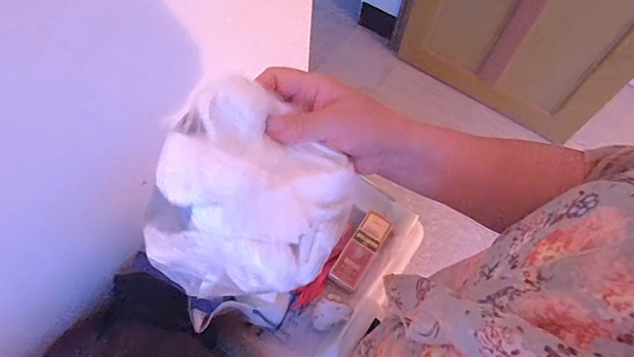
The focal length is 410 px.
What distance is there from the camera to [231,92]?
0.891 ft

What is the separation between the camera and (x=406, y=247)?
1003 mm

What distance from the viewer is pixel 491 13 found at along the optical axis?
61.53 inches

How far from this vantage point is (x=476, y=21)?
5.250ft

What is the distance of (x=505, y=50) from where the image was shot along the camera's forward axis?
162.2 centimetres

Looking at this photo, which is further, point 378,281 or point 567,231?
point 378,281

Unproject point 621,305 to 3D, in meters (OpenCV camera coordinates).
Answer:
(0.122, 0.051, 0.162)

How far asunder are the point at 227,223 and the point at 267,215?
1.06 inches

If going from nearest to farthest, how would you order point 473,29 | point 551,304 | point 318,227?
point 551,304, point 318,227, point 473,29

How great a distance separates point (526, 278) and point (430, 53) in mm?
1589

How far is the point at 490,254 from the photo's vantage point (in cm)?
28.2

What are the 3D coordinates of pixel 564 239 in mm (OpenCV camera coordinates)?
(132, 33, 218)

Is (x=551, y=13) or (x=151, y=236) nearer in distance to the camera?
(x=151, y=236)

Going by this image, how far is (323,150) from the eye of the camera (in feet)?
0.996

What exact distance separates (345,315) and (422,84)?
1.151 meters

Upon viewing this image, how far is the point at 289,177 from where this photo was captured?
11.12 inches

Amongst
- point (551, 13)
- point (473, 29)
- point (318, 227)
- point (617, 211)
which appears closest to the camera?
point (617, 211)

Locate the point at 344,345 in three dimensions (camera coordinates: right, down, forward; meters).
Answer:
(0.056, 0.338, 0.821)

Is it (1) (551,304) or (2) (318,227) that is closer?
(1) (551,304)

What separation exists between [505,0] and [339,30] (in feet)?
2.193

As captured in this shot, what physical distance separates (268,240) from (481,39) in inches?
64.43

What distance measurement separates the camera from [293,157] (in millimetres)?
291

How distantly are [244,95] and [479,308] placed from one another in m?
0.192
